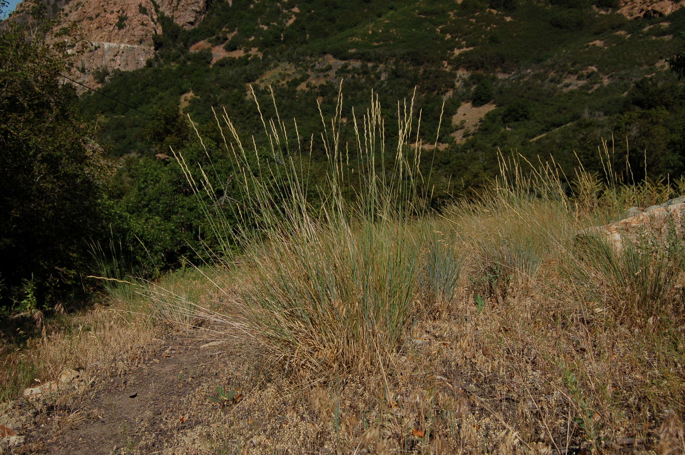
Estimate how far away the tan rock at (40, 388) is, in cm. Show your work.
Opposite edges: (23, 393), (58, 384)
Actual size ≈ 25.5 cm
Size in the image = √((58 - 23)² + (393 - 384)²) = 36 px
Focal length ≈ 390 px
Depth = focal length · actual size / size in the image = 390 · 25.5 / 36 = 276.2 cm
